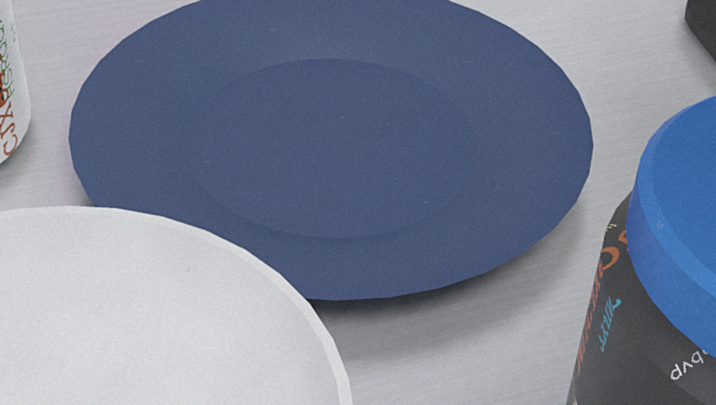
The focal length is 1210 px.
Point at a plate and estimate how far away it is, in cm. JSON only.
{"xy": [338, 137], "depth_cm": 42.6}
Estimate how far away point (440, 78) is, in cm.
45.3
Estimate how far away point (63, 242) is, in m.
0.340
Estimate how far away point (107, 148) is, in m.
0.403
